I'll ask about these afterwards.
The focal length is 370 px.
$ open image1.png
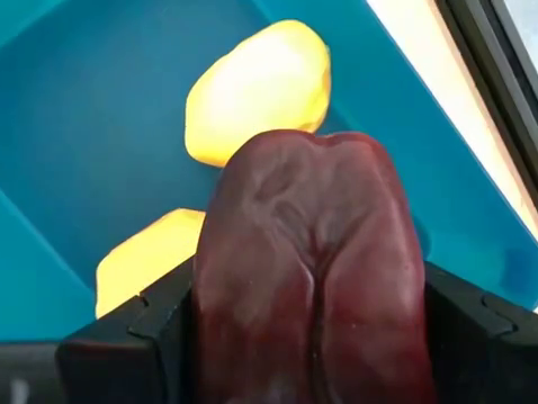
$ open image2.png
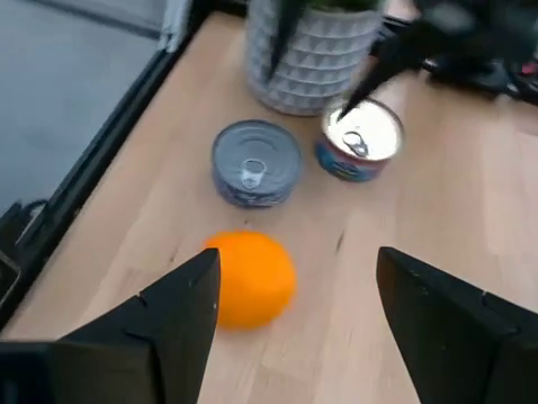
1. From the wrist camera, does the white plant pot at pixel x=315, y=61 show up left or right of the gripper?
For the white plant pot at pixel x=315, y=61, it's right.
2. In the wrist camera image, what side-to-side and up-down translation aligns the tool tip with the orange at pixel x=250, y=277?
Shift 0.024 m left and 0.084 m down.
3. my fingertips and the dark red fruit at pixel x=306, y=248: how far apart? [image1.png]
0.038 m away.
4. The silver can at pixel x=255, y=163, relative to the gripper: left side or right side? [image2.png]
Pretty sure it's left.
